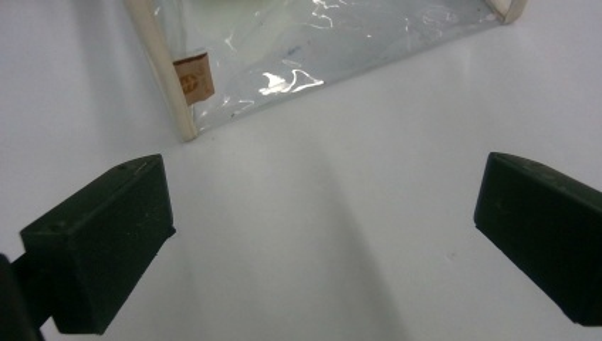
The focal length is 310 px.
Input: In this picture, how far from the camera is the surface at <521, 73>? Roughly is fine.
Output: 21 centimeters
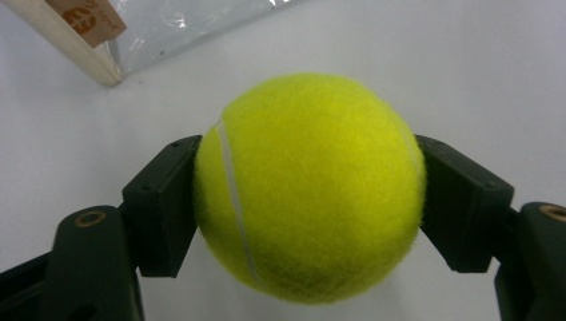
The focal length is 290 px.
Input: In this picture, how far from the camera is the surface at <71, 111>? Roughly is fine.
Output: 16 centimeters
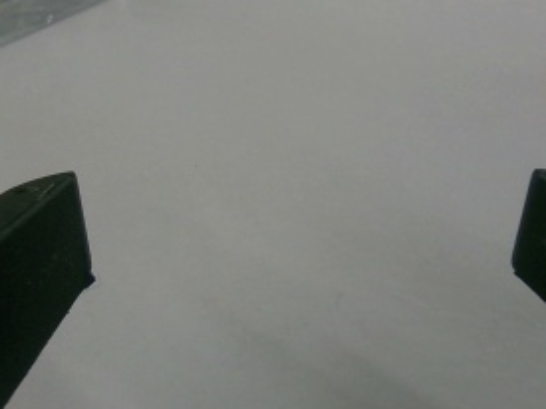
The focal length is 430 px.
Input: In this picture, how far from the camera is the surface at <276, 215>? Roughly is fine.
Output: 19 centimeters
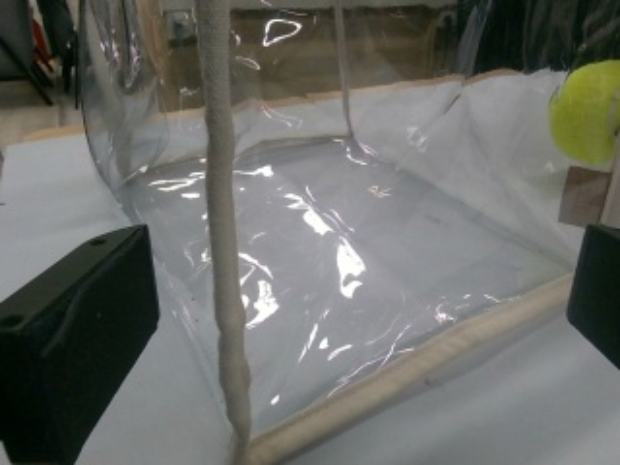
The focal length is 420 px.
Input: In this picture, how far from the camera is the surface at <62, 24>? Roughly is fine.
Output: 223 centimeters
